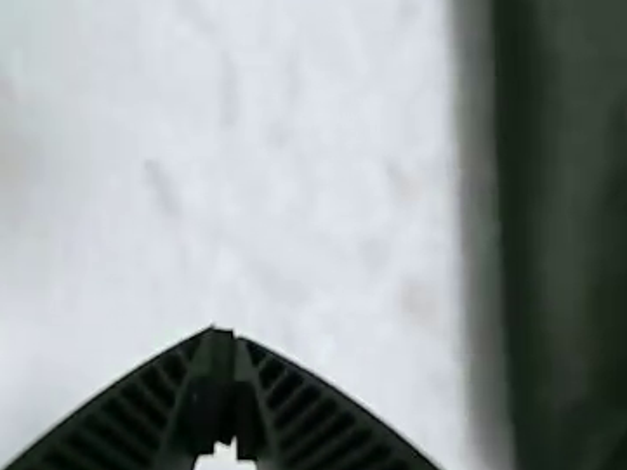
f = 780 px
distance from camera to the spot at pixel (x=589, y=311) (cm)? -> 18.4 cm
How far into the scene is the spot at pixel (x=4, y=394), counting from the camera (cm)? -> 18.5 cm
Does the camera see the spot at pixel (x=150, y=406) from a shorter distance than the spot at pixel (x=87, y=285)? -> Yes
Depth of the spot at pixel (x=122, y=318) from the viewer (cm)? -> 18.4 cm
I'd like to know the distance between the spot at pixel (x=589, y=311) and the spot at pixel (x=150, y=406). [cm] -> 11.4 cm
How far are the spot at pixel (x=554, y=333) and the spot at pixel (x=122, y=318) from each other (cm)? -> 10.1 cm
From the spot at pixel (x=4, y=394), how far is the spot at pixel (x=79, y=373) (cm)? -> 1.9 cm
